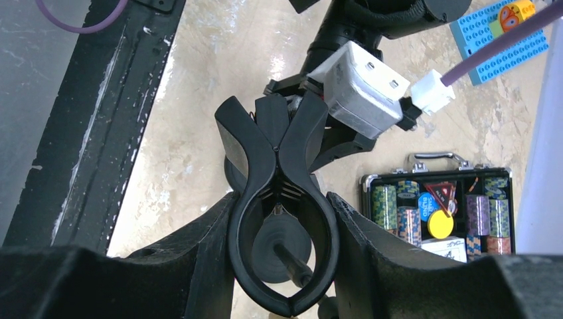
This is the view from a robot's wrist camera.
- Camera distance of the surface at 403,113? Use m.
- 0.176 m.
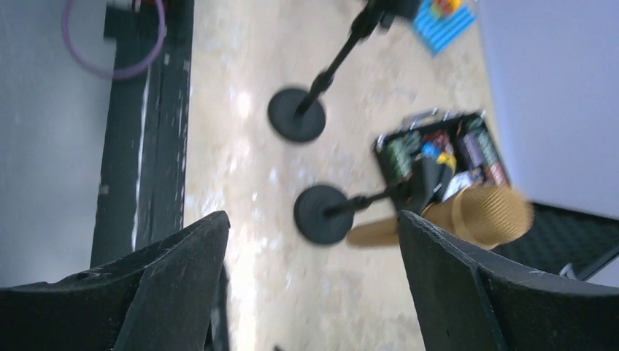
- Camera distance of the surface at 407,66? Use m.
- 0.711 m.
